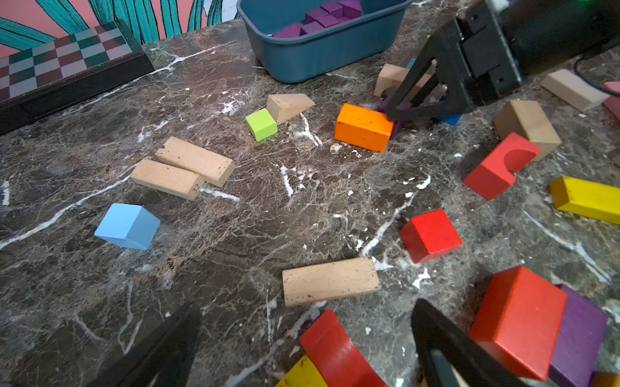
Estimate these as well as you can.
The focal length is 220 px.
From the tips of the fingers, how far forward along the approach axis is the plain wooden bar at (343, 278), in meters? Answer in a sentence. Along the tool axis, the plain wooden bar at (343, 278) sits beyond the tool tip by 0.061 meters.
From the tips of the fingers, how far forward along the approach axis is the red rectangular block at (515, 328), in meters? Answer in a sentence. Along the tool axis, the red rectangular block at (515, 328) sits beyond the tool tip by 0.023 meters.
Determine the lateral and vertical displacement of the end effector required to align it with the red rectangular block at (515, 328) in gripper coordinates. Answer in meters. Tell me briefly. Shift 0.135 meters to the right and 0.050 meters down.
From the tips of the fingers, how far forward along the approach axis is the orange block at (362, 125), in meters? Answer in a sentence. Along the tool axis, the orange block at (362, 125) sits beyond the tool tip by 0.176 meters.
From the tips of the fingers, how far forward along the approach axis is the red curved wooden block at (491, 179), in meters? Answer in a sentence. Along the tool axis, the red curved wooden block at (491, 179) sits beyond the tool tip by 0.121 meters.
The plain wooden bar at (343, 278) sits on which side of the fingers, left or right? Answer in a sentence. To center on the plain wooden bar at (343, 278), the arm must translate right.
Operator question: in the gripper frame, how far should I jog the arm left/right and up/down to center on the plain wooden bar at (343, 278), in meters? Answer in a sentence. The gripper should go 0.031 meters to the right and 0.050 meters down.
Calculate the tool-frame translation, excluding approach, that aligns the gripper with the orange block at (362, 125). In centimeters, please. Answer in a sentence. Move the gripper 6.3 centimeters to the right and 3.8 centimeters up.
